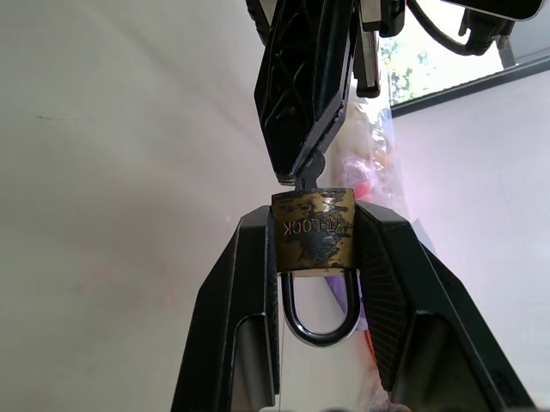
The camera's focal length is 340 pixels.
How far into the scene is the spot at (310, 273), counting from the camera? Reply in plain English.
In this image, the depth of the spot at (310, 273) is roughly 9 cm.
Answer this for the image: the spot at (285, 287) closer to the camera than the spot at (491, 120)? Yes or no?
yes
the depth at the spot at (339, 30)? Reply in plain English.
The depth at the spot at (339, 30) is 10 cm.
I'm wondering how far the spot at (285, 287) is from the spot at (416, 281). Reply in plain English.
The spot at (416, 281) and the spot at (285, 287) are 4 cm apart.
